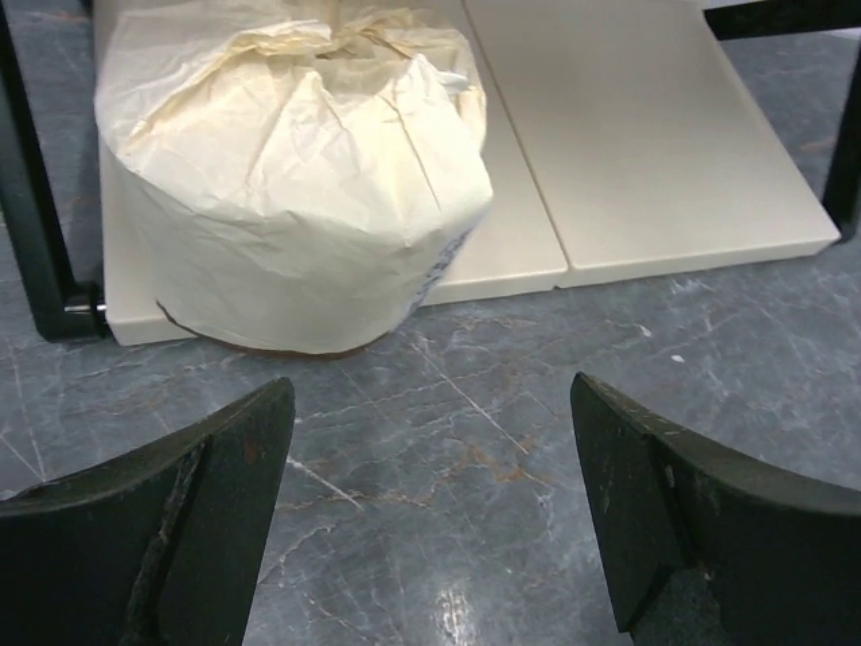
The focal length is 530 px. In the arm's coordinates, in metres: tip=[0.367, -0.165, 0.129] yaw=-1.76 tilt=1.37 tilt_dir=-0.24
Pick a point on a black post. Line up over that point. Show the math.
Black post: pixel (67, 308)
Going straight down, the gripper lands at: (371, 475)
Error right in the picture ≈ -0.136 m
Error up in the picture ≈ 0.054 m
Picture right, in the arm's axes = (cos(yaw), sin(yaw)) = (cos(-1.76), sin(-1.76)) = (-0.188, -0.982)
Picture up, in the arm's axes = (-sin(yaw), cos(yaw)) = (0.982, -0.188)
Move = error right × picture right + error up × picture up = -0.136 × (-0.188, -0.982) + 0.054 × (0.982, -0.188) = (0.079, 0.123) m
New position = tip + move = (0.367, -0.165) + (0.079, 0.123) = (0.446, -0.042) m
Length of the move = √(0.079² + 0.123²) = 0.146 m
Lined up already (within 0.02 m)? 0.146 ≥ 0.02, so no
